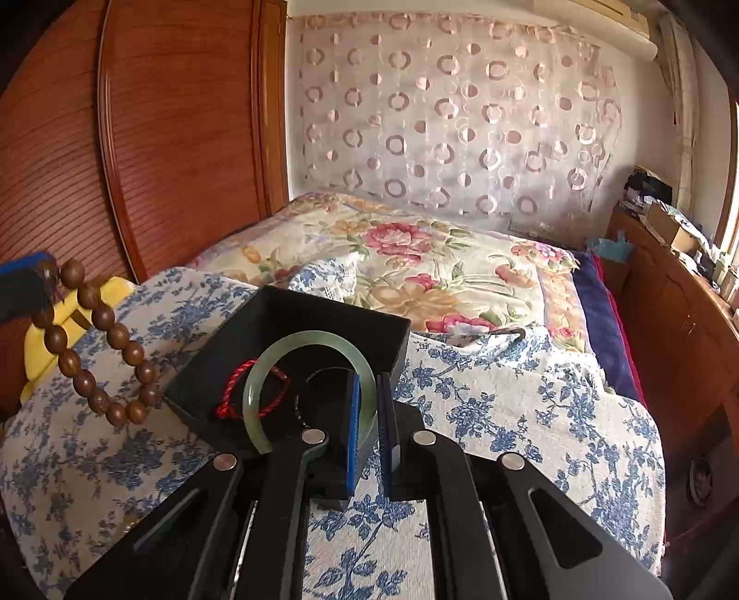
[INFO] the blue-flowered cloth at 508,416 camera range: 195 mm.
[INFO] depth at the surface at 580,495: 132 mm.
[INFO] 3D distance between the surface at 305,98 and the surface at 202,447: 2296 mm.
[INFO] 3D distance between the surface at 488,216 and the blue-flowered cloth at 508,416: 1908 mm.
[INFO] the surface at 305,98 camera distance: 1663 mm.
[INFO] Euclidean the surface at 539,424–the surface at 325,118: 2211 mm.
